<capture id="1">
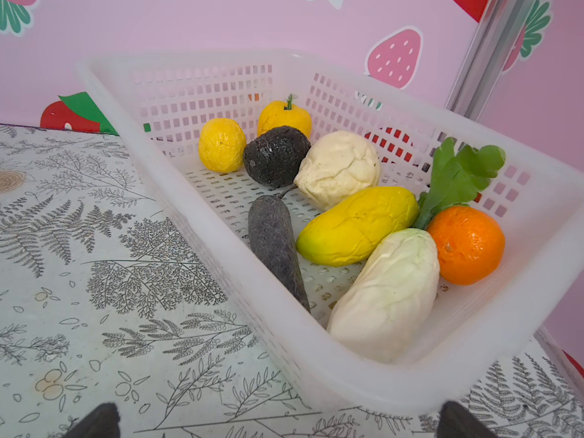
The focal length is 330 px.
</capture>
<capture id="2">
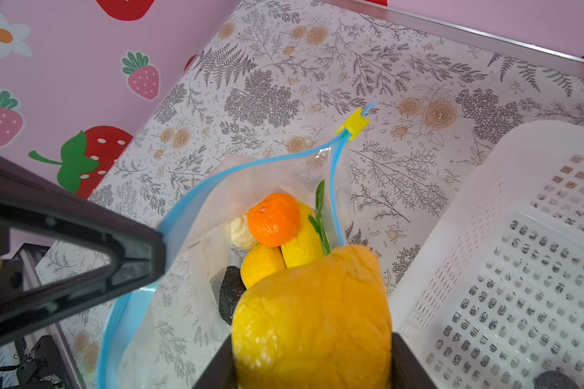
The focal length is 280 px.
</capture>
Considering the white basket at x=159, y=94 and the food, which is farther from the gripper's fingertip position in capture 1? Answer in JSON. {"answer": "white basket"}
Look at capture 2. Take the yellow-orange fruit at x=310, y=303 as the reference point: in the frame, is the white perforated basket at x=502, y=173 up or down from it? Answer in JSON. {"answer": "up"}
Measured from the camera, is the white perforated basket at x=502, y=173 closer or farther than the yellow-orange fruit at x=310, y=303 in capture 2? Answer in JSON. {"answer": "farther"}
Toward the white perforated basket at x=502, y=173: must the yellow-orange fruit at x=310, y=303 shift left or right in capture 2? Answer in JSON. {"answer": "right"}
